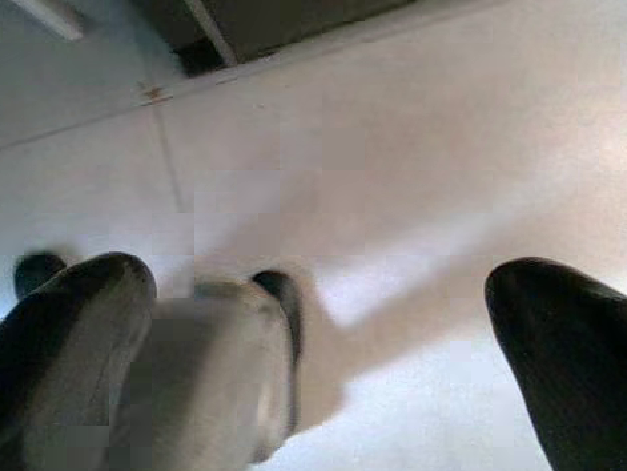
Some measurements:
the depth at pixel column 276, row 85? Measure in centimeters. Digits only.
61.2
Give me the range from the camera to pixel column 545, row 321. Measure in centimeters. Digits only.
8.6
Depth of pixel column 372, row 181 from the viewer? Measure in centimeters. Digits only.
60.9
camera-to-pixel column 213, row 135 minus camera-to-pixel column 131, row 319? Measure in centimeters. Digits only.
52.9
